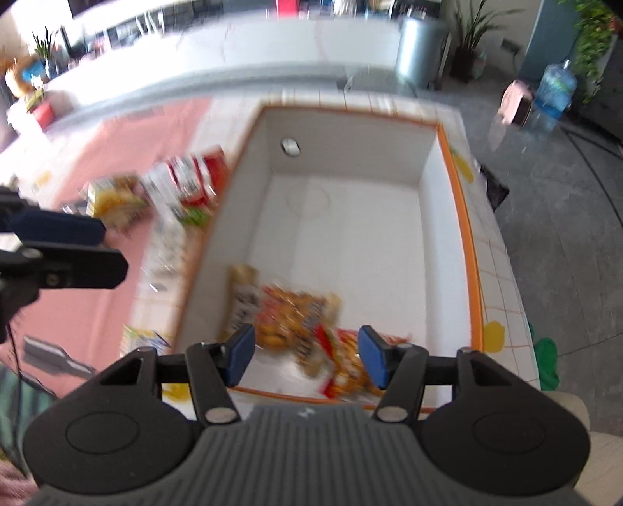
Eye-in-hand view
How far from the camera would you say the white checked cloth at (502,273) is, in mm? 332 mm.
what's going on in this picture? an open black gripper with blue tips is over a table where a white, orange-rimmed box has some snack packets in it, with more packets lying to its left.
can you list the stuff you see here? there's a white box with an orange rim, some snack packets, a checked tablecloth, a grey spatula-like utensil, a large water bottle, a bin, some plants and a black gripper with blue tips.
Does the gap between the lens and the surface at (268,294) exceed 100 mm? Yep.
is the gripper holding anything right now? no, its jaws are open and don't seem to be gripping anything.
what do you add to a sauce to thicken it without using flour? a cornstarch slurry
Estimate the distance that separates the surface at (338,204) and the white checked cloth at (502,273). (in mm) 246 mm.
